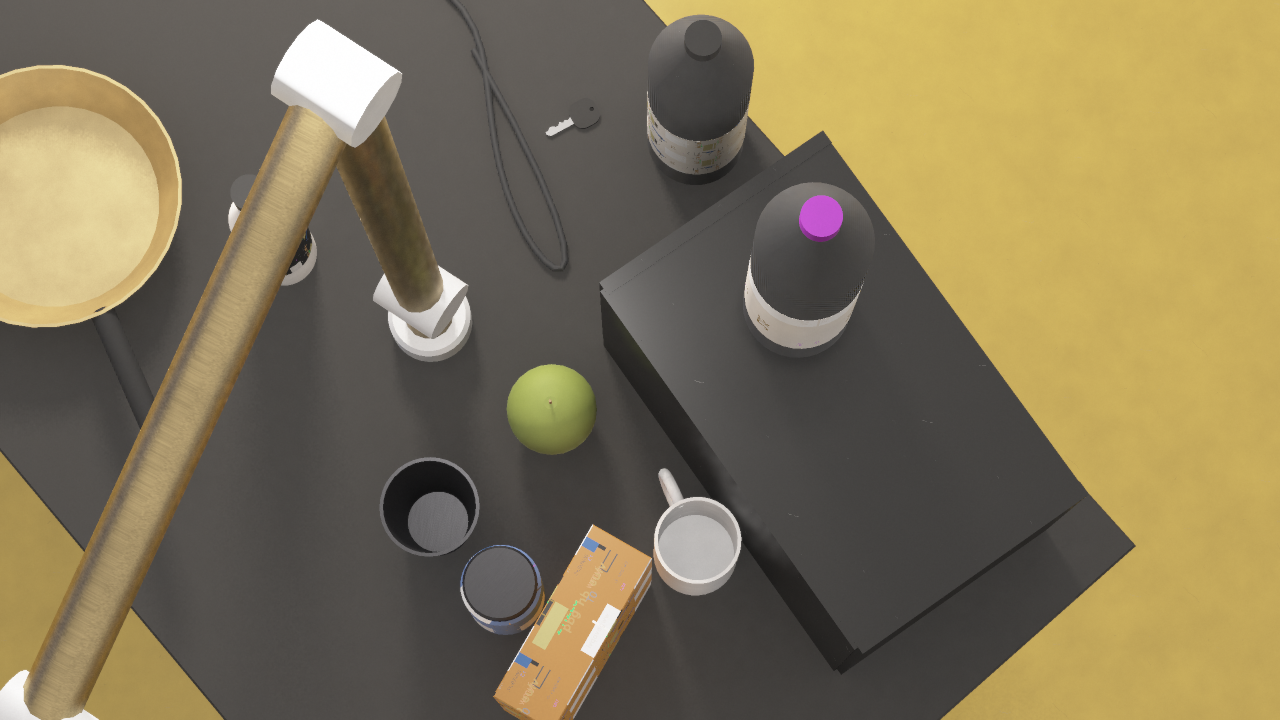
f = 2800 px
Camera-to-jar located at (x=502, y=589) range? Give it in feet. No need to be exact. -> 8
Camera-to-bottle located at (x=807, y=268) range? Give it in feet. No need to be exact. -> 7
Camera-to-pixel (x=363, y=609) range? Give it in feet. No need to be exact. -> 8
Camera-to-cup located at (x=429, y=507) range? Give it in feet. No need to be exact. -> 8
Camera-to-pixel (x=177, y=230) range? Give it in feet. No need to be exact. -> 8
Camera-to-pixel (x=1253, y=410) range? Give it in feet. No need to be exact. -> 10
